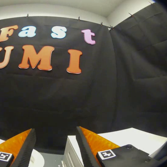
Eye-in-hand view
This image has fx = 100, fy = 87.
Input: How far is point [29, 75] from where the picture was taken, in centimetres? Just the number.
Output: 98.8
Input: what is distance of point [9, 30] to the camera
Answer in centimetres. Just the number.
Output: 95.2
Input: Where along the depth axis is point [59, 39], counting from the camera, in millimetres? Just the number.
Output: 1117
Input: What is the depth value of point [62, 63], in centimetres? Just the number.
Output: 109.4
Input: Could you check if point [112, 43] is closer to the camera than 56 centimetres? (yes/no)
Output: No.
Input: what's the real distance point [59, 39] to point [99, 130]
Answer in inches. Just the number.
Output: 54.3
